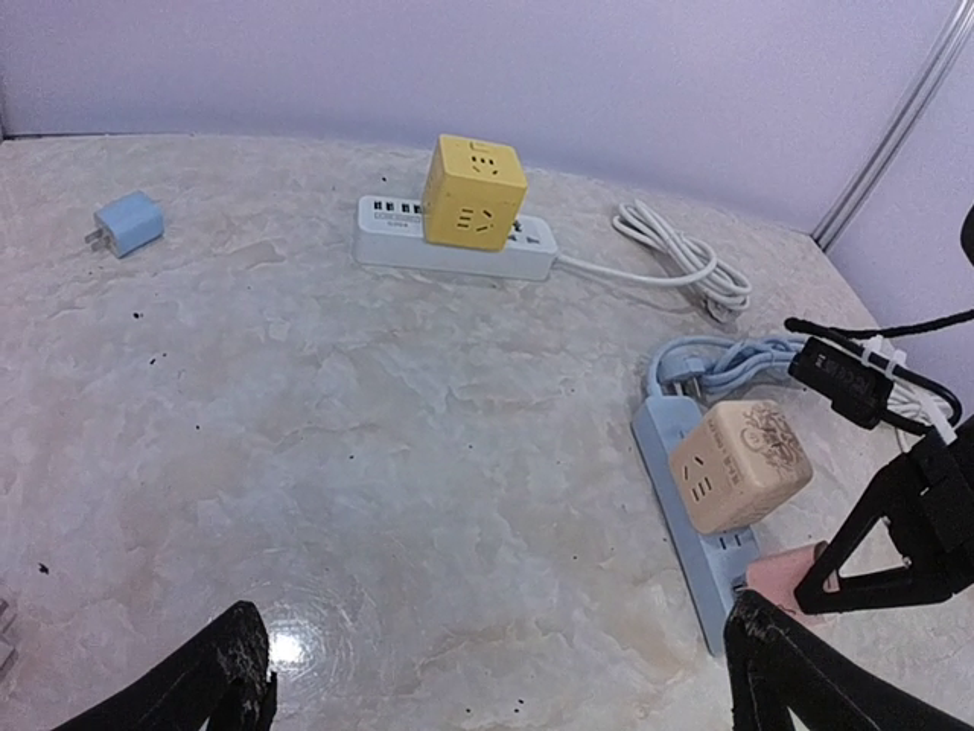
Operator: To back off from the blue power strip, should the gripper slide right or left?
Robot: Left.
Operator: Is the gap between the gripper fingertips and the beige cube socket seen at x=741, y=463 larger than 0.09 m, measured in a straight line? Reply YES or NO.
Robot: YES.
